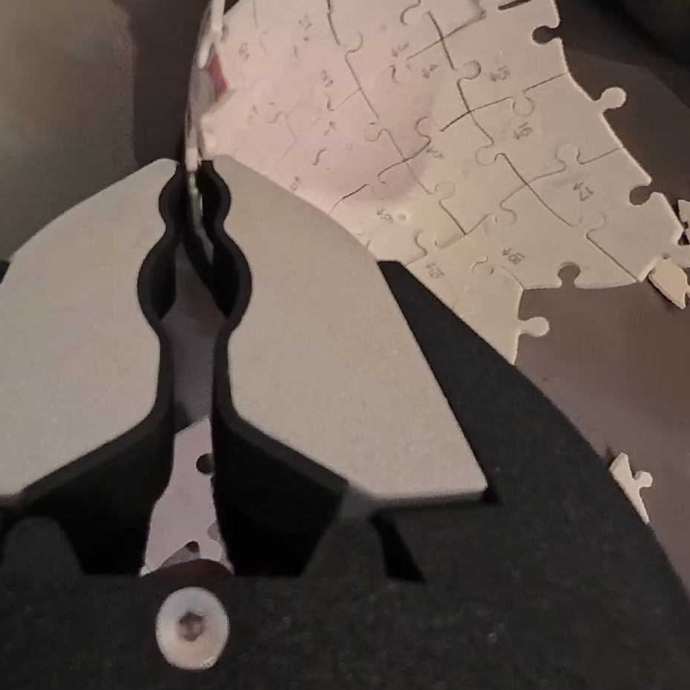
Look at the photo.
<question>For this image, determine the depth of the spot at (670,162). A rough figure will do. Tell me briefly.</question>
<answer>Close to 0.31 meters.</answer>
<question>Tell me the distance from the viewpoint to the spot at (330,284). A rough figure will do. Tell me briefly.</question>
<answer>0.09 meters, roughly.</answer>
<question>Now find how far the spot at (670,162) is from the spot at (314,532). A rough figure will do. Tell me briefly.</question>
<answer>About 0.30 meters.</answer>
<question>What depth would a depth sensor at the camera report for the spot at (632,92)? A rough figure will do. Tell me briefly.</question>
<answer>Its depth is about 0.30 meters.</answer>
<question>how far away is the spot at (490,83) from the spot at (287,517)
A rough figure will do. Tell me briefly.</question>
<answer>I get 0.15 meters.</answer>
